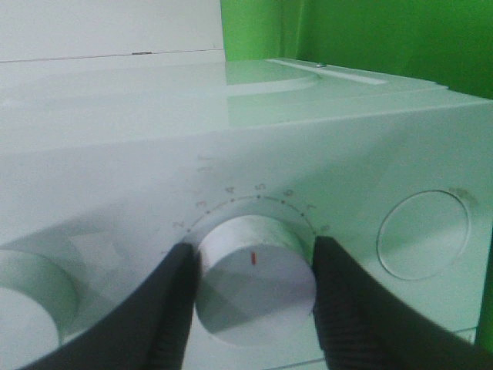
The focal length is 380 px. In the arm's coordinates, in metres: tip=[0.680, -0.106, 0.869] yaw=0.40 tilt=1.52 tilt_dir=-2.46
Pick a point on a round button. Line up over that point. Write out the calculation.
Round button: at (422, 236)
Going straight down, the gripper lands at: (247, 270)
Offset right in the image ≈ -0.009 m (as if seen from straight overhead; perspective puts the point's pixel right of the landing spot)
Offset up in the image ≈ 0.003 m
Image right, in the arm's axes = (cos(yaw), sin(yaw)) = (cos(0.40), sin(0.40)) = (0.921, 0.389)
Image up, in the arm's axes = (-sin(yaw), cos(yaw)) = (-0.389, 0.921)
Move = offset right · image right + offset up · image up = -0.009 · (0.921, 0.389) + 0.003 · (-0.389, 0.921) = (-0.009, -0.001) m
Goal = tip + move = (0.680, -0.106) + (-0.009, -0.001) = (0.671, -0.107) m
Length of the move = √((-0.009)² + (-0.001)²) = 0.009 m
Already lined up (within 0.02 m)? 0.009 < 0.02, so yes
